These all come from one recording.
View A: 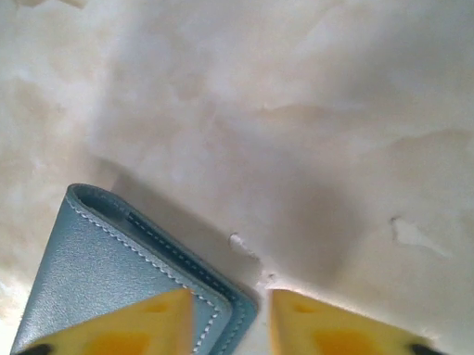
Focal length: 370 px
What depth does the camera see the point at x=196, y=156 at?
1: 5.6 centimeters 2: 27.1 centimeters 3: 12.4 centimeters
3: 12.4 centimeters
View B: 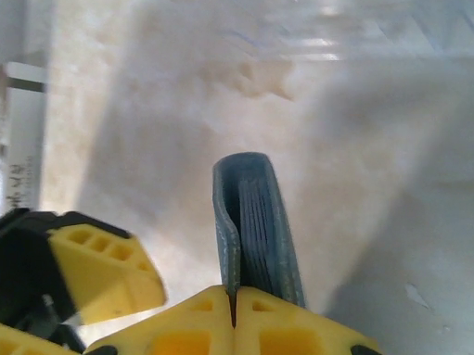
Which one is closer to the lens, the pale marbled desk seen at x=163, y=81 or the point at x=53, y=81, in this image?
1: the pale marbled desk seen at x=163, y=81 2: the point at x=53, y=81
1: the pale marbled desk seen at x=163, y=81
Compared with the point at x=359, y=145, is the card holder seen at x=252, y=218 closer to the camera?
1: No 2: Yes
2: Yes
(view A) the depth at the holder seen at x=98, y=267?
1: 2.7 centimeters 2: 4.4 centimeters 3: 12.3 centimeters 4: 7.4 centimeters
3: 12.3 centimeters
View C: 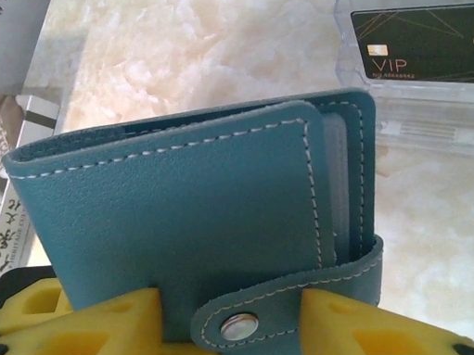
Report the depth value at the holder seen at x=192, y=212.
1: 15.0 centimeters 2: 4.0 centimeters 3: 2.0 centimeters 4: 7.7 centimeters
4: 7.7 centimeters
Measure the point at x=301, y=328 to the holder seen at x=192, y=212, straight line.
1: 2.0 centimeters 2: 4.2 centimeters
2: 4.2 centimeters
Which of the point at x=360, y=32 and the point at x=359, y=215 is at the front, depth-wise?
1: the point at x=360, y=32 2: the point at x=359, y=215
2: the point at x=359, y=215
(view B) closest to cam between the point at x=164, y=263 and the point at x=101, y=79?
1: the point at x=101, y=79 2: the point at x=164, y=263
2: the point at x=164, y=263
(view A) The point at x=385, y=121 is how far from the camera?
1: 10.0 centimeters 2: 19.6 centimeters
1: 10.0 centimeters
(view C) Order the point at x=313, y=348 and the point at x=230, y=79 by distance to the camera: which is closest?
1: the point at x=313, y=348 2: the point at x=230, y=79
1: the point at x=313, y=348
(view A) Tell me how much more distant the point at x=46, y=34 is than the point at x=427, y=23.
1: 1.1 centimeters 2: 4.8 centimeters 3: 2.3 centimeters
2: 4.8 centimeters
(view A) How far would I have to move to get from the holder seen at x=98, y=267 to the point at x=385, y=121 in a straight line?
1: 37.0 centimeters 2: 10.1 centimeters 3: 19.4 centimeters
2: 10.1 centimeters
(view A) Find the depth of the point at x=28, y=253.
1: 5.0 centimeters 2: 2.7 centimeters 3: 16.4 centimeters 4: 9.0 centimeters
3: 16.4 centimeters
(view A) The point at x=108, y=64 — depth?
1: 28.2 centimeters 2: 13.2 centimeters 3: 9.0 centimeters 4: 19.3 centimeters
2: 13.2 centimeters
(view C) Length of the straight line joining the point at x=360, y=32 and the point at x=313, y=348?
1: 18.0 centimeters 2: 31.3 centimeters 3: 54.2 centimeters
1: 18.0 centimeters
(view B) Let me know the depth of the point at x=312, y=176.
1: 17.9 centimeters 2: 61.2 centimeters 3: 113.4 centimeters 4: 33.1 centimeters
1: 17.9 centimeters
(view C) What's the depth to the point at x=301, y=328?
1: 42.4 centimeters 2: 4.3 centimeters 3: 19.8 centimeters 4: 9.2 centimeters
4: 9.2 centimeters
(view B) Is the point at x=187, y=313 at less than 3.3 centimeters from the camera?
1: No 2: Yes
1: No
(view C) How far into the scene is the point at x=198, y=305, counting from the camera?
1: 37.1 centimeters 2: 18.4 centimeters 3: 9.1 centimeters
3: 9.1 centimeters
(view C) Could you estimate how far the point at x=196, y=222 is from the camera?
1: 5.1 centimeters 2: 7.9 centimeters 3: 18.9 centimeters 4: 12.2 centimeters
2: 7.9 centimeters
